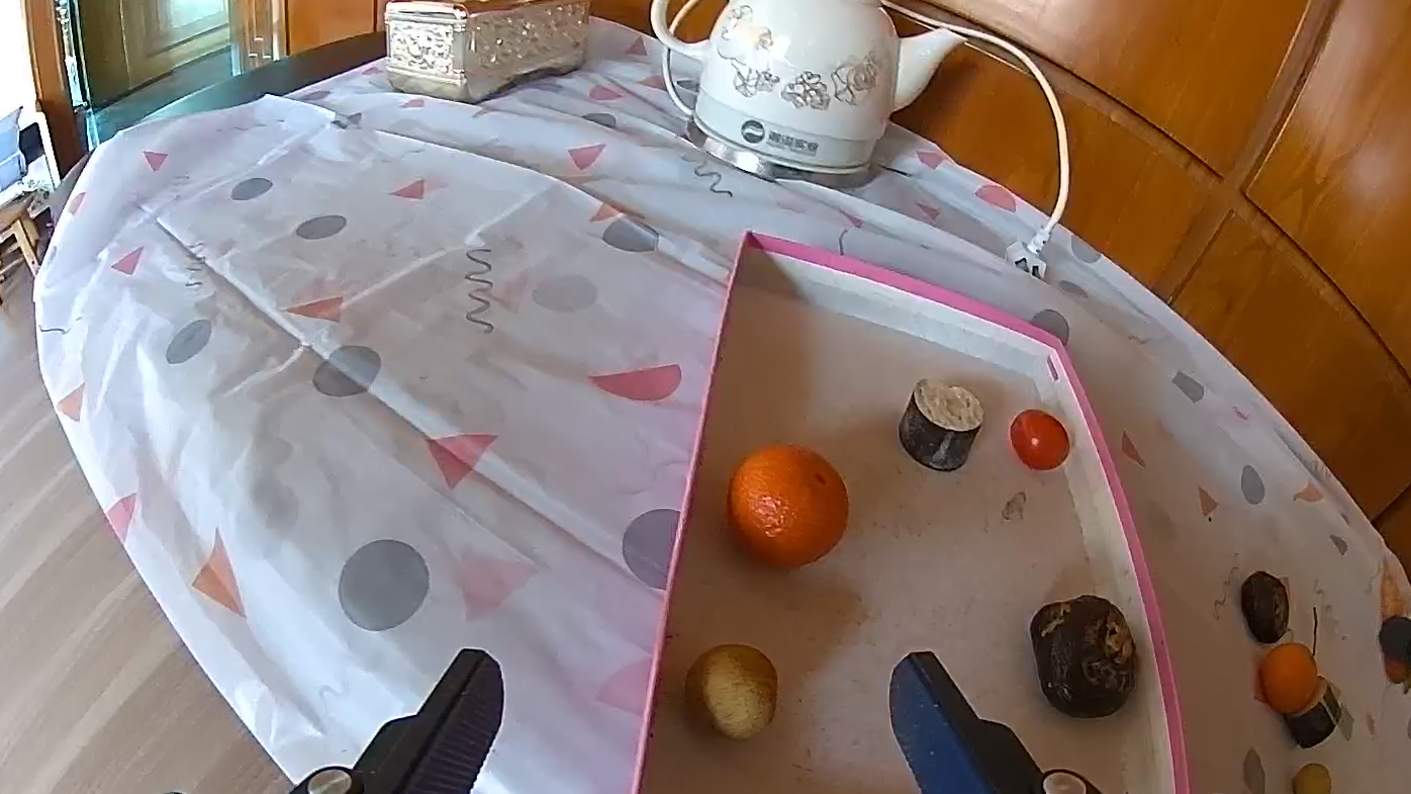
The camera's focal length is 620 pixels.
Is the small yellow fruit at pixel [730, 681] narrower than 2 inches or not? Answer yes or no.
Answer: yes
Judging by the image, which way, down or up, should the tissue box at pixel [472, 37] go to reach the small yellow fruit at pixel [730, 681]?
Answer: down
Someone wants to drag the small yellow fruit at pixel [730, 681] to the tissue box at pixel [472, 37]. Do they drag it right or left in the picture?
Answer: left
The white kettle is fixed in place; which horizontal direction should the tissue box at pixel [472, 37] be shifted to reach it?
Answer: right
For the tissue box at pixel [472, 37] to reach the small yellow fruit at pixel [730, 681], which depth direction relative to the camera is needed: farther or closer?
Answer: closer
